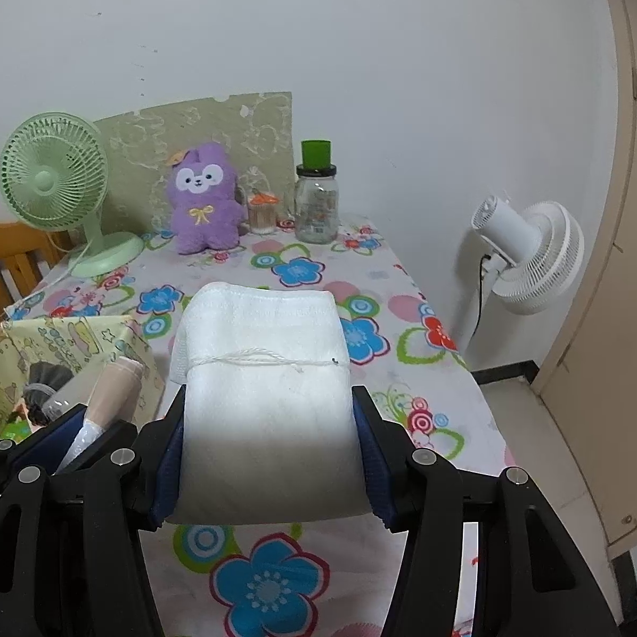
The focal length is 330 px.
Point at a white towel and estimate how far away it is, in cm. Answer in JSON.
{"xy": [271, 443], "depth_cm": 9.5}
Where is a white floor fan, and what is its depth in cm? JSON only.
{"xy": [537, 259], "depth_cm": 53.2}
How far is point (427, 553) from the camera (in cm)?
4.5
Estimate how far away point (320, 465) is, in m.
0.092
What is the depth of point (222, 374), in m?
0.107
